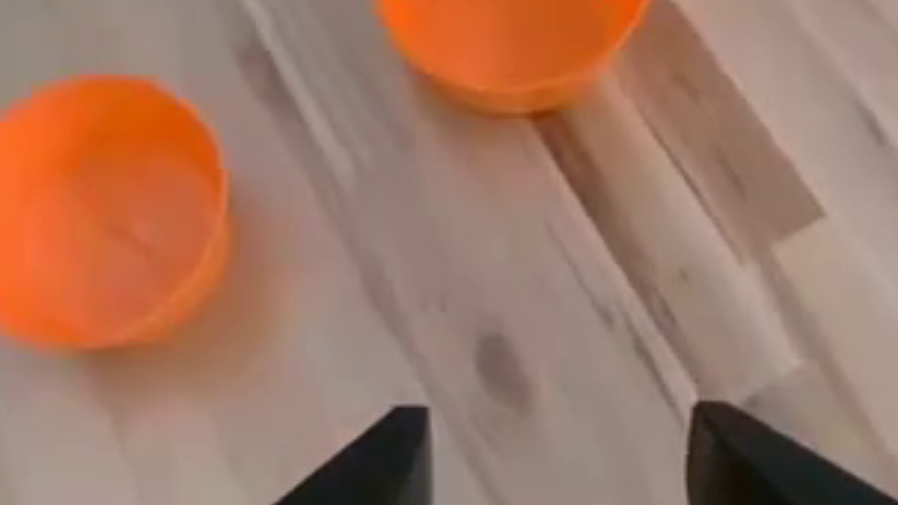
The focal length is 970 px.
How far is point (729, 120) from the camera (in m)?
0.428
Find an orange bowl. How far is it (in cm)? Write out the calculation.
Pixel: (87, 197)
Endpoints: (83, 78), (83, 349)
Size in the image = 349 - 78 = 271 px
Real size ≈ 11.6 cm
Depth = focal length × real size / size in the image = 970 × 11.6 / 271 = 41.5 cm
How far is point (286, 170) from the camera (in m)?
0.439
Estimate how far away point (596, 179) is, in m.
0.425
